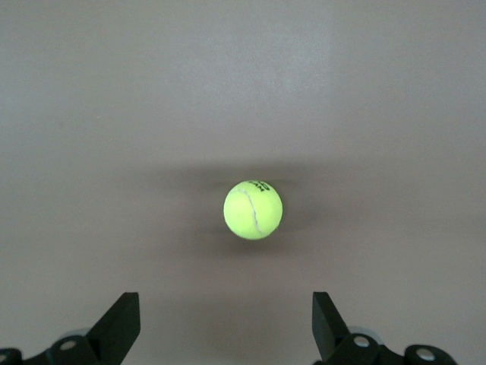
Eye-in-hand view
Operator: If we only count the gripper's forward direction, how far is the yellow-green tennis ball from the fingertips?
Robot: Approx. 14.7cm.
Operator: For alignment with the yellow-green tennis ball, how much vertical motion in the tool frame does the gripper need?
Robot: Nudge it 2.5cm up.
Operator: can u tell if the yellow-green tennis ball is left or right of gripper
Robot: Confirmed: right.
